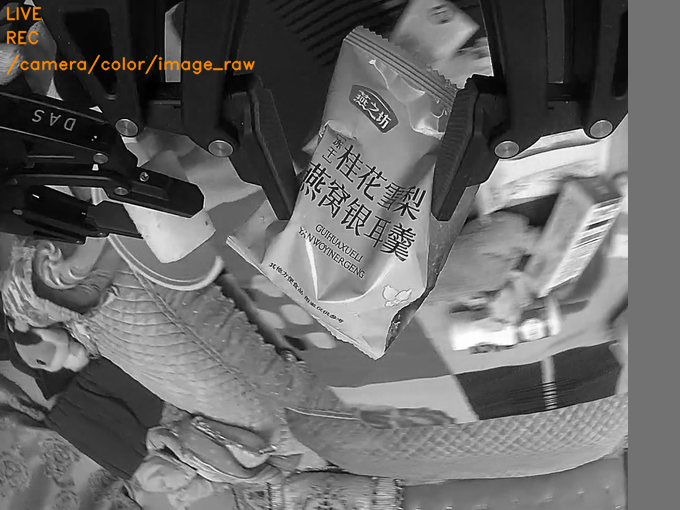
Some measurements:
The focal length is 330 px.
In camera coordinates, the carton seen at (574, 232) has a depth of 0.18 m.
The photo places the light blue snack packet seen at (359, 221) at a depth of 0.11 m.
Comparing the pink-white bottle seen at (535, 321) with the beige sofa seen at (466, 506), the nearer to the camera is the pink-white bottle.
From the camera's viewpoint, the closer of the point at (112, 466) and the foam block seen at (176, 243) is the foam block seen at (176, 243).
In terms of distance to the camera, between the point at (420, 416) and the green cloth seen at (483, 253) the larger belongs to the point at (420, 416).
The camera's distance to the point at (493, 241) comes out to 0.21 m.
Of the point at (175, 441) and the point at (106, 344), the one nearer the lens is the point at (106, 344).
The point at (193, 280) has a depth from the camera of 0.50 m.
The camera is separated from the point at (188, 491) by 1.08 m.
